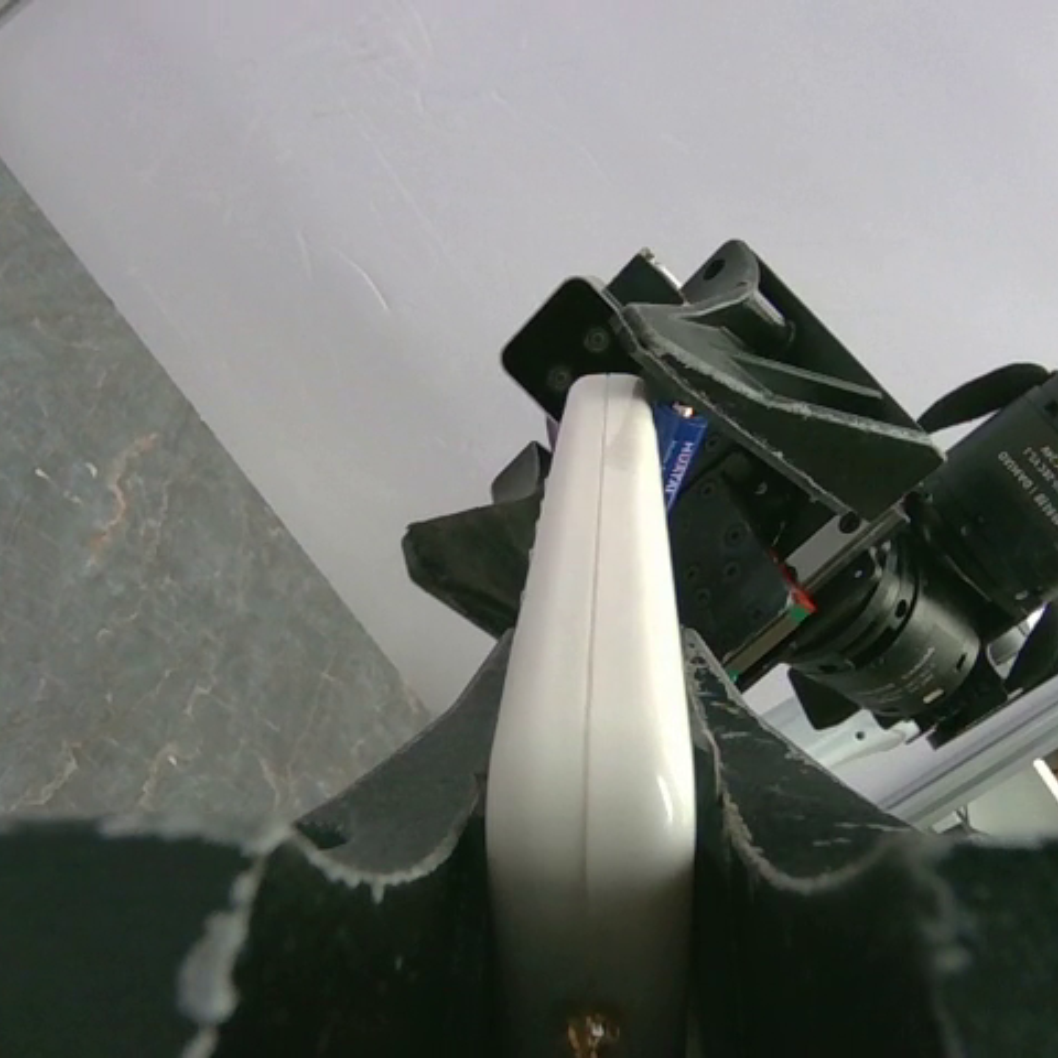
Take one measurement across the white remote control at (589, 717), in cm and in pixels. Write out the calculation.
Physical span ≈ 1.7 cm
Opposite edges: (499, 717), (688, 717)
Span in pixels = 688 − 499 = 189 px
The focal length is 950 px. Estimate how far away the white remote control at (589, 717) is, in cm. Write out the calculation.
Distance = focal length × physical span ÷ span in pixels = 950 × 1.7 ÷ 189 = 8.5 cm
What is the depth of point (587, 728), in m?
0.079
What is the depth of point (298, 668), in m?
0.659
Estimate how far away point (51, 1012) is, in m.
0.031
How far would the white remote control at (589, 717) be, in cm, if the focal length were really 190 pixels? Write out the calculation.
Distance = focal length × physical span ÷ span in pixels = 190 × 1.7 ÷ 189 = 1.7 cm
